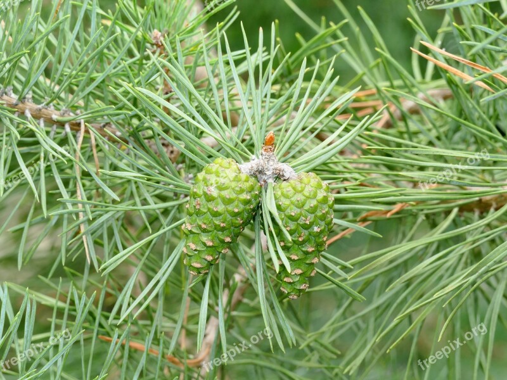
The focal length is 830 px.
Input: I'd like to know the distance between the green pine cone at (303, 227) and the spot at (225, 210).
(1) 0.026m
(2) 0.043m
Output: 1
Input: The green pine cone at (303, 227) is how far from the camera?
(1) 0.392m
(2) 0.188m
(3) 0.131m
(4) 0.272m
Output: 4
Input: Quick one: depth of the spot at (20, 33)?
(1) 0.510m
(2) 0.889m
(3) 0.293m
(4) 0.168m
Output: 3
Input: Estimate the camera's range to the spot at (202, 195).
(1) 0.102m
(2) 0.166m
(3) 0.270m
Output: 3
